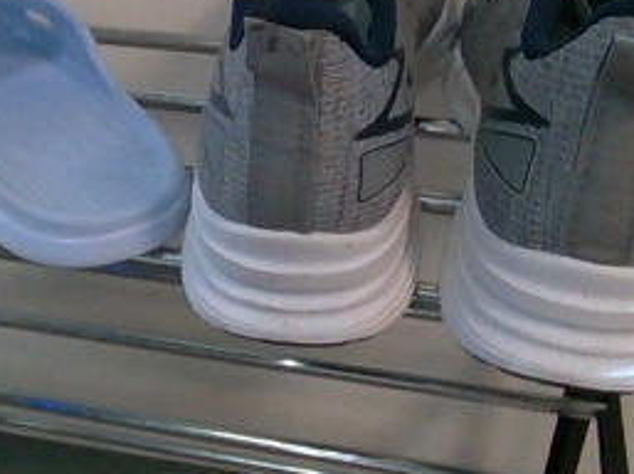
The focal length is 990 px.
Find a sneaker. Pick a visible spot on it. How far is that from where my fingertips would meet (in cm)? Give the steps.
Where the fingertips would meet: at (302, 393), depth ≈ 10.0 cm
Sneaker: at (299, 253), depth ≈ 31.6 cm
Ahead = object depth − fingertip depth = 31.6 − 10.0 = 21.6 cm
Right of the fingertips ≈ 1.6 cm
Down from the fingertips ≈ 0.3 cm
Distance = √(ahead² + right² + down²) = √(21.6² + 1.6² + 0.3²) = 21.7 cm
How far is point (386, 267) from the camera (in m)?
0.326
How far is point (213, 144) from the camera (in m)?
0.330
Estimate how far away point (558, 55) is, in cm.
27.3
